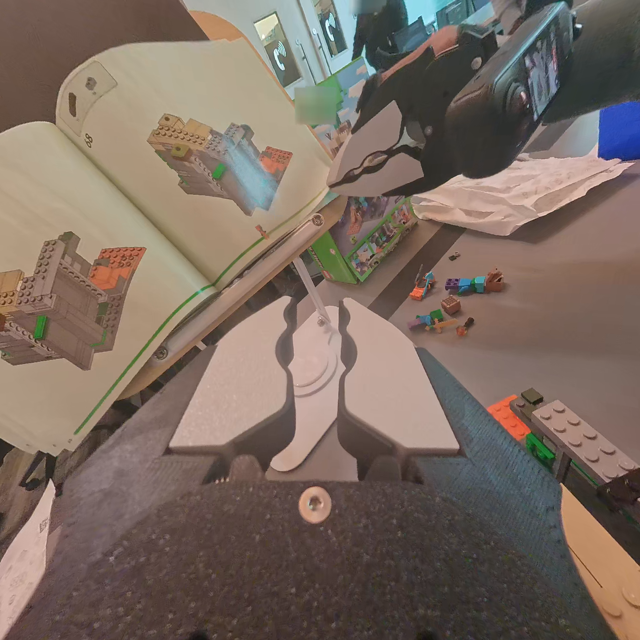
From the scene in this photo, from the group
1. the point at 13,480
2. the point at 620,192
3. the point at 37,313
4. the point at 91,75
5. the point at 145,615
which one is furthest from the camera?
the point at 13,480

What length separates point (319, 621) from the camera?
3.7 cm

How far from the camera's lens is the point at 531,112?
12.7 cm

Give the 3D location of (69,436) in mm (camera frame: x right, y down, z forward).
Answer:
(-188, 87, 202)

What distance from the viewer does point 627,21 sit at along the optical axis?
0.154 m

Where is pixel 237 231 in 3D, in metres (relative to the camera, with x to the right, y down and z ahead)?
(-0.074, -0.080, 0.242)

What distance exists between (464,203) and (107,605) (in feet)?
1.782

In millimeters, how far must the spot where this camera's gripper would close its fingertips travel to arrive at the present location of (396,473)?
97

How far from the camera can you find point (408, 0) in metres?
4.290

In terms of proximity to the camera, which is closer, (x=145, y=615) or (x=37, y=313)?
(x=145, y=615)

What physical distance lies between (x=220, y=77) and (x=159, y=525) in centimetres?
34.1

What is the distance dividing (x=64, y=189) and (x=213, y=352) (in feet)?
0.697

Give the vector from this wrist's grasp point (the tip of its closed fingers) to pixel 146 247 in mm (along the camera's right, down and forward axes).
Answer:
(-133, -47, 64)

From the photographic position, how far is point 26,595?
24.9 cm

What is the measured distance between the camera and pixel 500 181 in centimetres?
40.3

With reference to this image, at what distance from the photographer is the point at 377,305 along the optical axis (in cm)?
40.7

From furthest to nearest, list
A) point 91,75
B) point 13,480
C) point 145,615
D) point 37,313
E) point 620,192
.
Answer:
point 13,480 > point 620,192 > point 91,75 > point 37,313 > point 145,615

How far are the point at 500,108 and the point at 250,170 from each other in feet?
0.666

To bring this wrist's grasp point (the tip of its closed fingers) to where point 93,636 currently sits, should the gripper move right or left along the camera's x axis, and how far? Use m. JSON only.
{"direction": "left", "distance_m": 0.029}

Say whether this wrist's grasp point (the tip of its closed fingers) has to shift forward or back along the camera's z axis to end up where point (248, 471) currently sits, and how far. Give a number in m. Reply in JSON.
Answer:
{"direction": "back", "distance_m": 0.087}

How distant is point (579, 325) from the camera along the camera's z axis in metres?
0.257

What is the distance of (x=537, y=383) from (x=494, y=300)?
114 mm

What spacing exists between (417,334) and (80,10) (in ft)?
1.423

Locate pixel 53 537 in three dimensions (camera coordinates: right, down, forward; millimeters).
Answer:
(-354, 289, 357)

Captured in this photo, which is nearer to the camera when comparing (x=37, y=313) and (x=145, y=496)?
(x=145, y=496)

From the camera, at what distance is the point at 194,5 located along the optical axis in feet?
10.775

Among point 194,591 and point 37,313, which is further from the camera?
point 37,313
